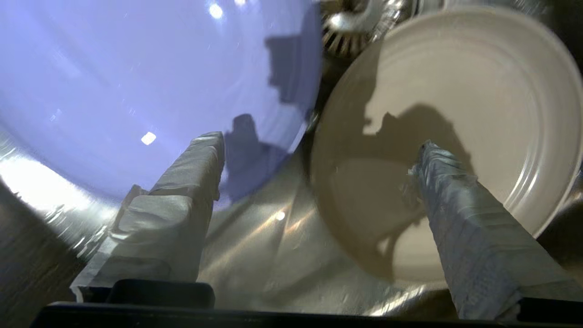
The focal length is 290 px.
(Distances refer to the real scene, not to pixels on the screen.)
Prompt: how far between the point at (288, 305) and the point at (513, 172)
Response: 20.7 cm

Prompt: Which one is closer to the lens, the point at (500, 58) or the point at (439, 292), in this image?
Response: The point at (500, 58)

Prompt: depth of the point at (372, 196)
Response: 21.9 cm

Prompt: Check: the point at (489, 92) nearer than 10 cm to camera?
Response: No

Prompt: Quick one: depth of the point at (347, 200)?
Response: 21.6 cm

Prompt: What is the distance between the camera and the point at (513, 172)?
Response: 22.2 cm

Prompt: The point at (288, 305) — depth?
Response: 24.8 cm

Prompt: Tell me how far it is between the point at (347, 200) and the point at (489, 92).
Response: 12.2 cm

